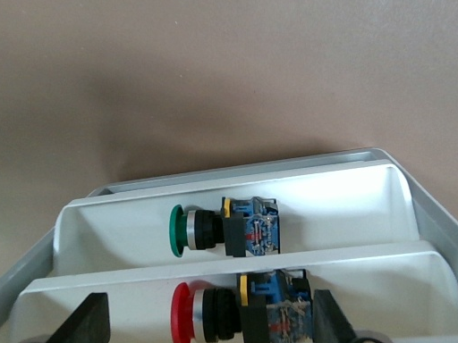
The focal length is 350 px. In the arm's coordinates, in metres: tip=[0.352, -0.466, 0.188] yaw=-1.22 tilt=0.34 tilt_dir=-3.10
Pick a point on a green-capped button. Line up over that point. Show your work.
Green-capped button: at (218, 228)
Going straight down, the gripper lands at: (230, 213)
Error right in the picture ≈ -0.009 m
Error up in the picture ≈ -0.013 m
Picture right, in the arm's axes = (cos(yaw), sin(yaw)) = (cos(-1.22), sin(-1.22)) = (0.344, -0.939)
Picture up, in the arm's axes = (-sin(yaw), cos(yaw)) = (0.939, 0.344)
Move = error right × picture right + error up × picture up = -0.009 × (0.344, -0.939) + (-0.013) × (0.939, 0.344) = (-0.015, 0.004) m
New position = tip + move = (0.352, -0.466) + (-0.015, 0.004) = (0.337, -0.462) m
Distance to move = √((-0.015)² + 0.004²) = 0.016 m
Lined up before the move (within 0.02 m)? 0.016 < 0.02, so yes
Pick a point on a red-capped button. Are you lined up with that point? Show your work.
Red-capped button: at (232, 313)
Going straight down, the gripper lands at: (230, 213)
Error right in the picture ≈ 0.008 m
Error up in the picture ≈ -0.021 m
Picture right, in the arm's axes = (cos(yaw), sin(yaw)) = (cos(-1.22), sin(-1.22)) = (0.344, -0.939)
Picture up, in the arm's axes = (-sin(yaw), cos(yaw)) = (0.939, 0.344)
Move = error right × picture right + error up × picture up = 0.008 × (0.344, -0.939) + (-0.021) × (0.939, 0.344) = (-0.017, -0.015) m
New position = tip + move = (0.352, -0.466) + (-0.017, -0.015) = (0.335, -0.481) m
Distance to move = √((-0.017)² + (-0.015)²) = 0.023 m
Lined up (within 0.02 m)? 0.023 ≥ 0.02, so no
